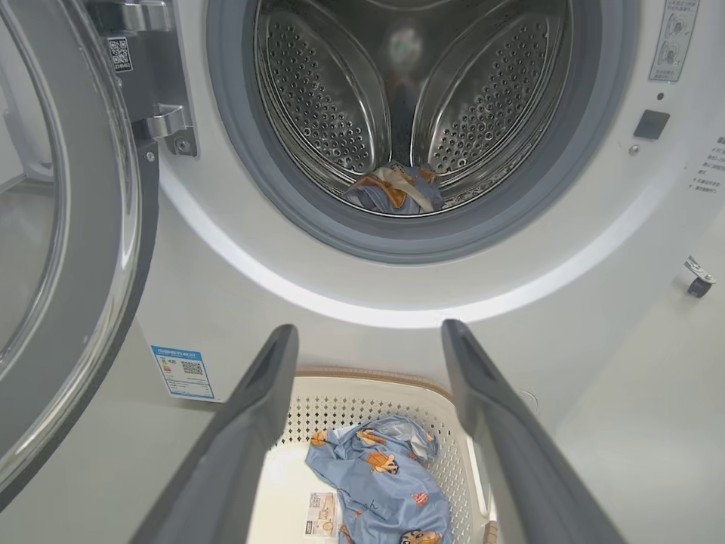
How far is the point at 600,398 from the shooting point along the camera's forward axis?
25.84 inches

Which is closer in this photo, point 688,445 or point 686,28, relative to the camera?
point 686,28

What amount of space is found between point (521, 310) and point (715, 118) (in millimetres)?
226

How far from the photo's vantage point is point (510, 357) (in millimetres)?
440

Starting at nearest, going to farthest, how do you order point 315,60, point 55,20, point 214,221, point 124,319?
point 55,20
point 124,319
point 214,221
point 315,60

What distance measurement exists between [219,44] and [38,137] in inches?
5.96

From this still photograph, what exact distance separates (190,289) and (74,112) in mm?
255

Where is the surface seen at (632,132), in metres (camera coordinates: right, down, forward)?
(0.222, -0.115, 0.298)

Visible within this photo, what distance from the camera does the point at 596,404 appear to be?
2.116ft

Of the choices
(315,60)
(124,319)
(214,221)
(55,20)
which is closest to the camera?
(55,20)

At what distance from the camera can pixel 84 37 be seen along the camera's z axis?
143 millimetres

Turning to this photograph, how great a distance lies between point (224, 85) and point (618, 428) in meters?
0.75

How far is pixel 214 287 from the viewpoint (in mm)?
396

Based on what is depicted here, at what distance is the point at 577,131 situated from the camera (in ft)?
0.98

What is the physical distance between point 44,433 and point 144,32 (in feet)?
0.85

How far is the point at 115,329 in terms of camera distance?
0.598ft

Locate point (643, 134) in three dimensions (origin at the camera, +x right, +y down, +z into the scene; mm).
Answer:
(231, -113, 298)

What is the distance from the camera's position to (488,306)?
40.3 cm

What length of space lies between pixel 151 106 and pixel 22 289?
0.15 metres

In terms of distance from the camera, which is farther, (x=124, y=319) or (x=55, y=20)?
(x=124, y=319)

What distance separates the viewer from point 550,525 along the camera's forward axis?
0.182 ft

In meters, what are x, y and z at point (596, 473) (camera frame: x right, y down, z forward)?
(0.346, 0.299, 0.543)

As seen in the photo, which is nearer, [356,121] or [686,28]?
[686,28]
